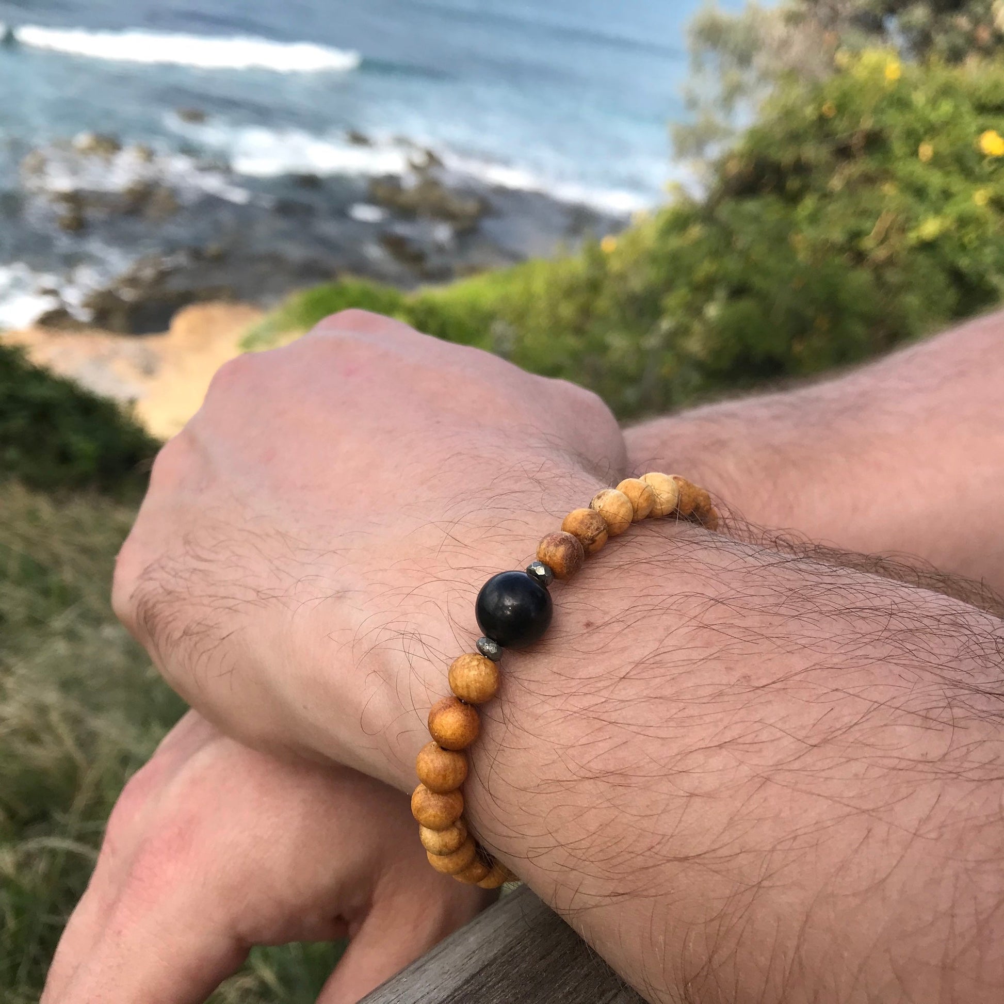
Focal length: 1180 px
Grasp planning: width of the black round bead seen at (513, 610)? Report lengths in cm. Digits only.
1.2
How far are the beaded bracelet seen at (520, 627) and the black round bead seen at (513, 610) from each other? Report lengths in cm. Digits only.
0.3
